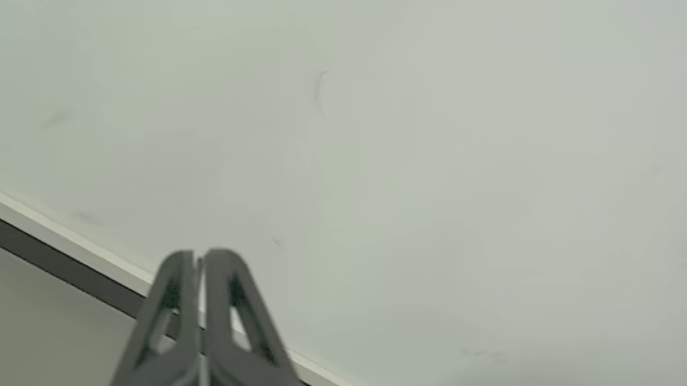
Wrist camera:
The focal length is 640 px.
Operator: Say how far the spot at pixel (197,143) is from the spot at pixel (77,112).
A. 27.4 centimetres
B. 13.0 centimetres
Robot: B
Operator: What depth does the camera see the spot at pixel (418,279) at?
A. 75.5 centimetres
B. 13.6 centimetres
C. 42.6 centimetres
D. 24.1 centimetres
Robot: A
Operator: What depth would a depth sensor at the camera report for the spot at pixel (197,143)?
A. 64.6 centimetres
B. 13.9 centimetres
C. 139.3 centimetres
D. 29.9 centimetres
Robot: A
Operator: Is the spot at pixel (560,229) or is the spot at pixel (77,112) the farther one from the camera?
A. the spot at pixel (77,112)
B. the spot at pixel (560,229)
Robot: B
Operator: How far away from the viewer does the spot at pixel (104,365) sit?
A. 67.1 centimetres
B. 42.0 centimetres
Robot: A
